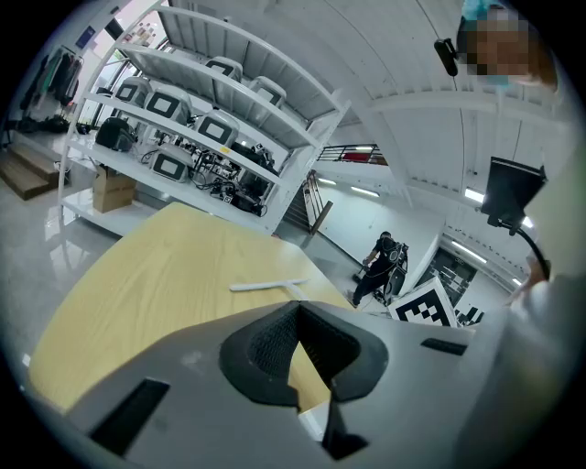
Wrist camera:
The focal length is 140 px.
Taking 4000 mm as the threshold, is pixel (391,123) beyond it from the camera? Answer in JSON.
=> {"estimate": false}
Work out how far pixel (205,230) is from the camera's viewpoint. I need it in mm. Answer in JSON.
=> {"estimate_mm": 379}
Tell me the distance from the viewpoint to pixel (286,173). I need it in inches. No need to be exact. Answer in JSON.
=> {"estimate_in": 58}
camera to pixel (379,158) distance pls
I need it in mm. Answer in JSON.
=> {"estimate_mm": 3850}
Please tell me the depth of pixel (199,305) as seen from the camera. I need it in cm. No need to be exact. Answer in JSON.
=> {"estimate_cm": 17}
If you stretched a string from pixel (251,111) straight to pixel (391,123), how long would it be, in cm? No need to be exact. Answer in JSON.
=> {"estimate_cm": 228}
